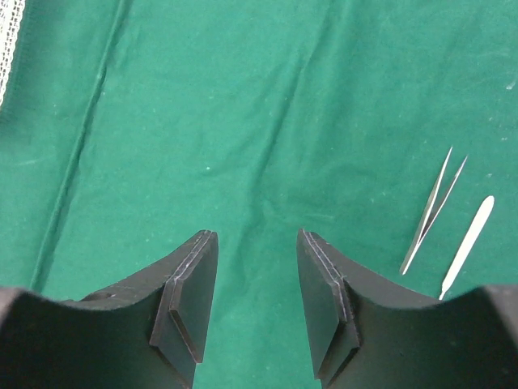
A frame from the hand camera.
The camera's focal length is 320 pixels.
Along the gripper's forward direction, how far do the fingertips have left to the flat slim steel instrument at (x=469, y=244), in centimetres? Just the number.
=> 8.0
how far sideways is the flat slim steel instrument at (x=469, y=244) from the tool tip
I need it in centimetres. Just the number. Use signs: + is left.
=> -21.1
